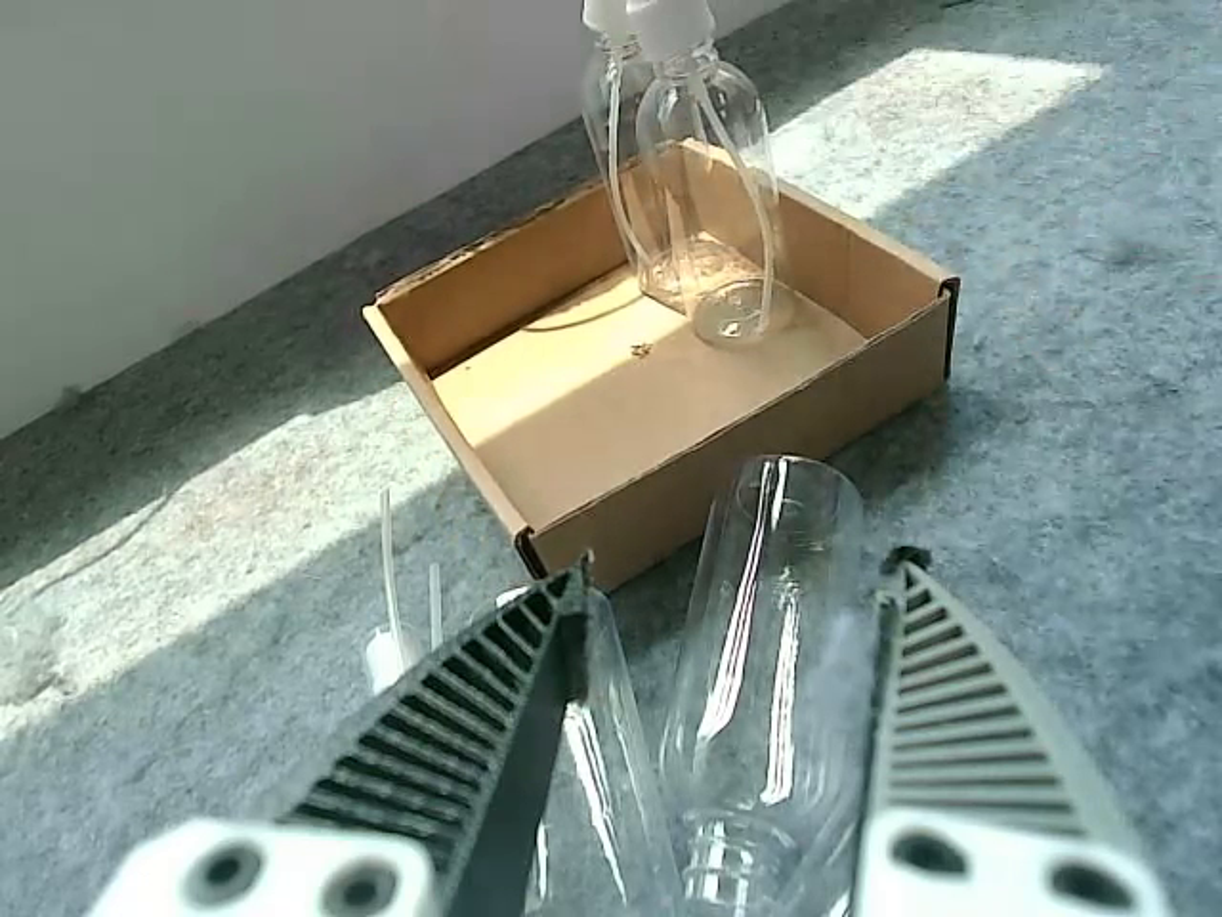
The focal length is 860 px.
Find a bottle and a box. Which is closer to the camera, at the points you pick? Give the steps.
Bottle: at (701, 125), depth ~ 27.2 cm
Box: at (596, 425), depth ~ 31.2 cm
Comparison: 27.2 < 31.2
Answer: bottle
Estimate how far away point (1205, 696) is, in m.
0.199
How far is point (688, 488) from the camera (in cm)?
24.7
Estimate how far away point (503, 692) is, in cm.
10.6
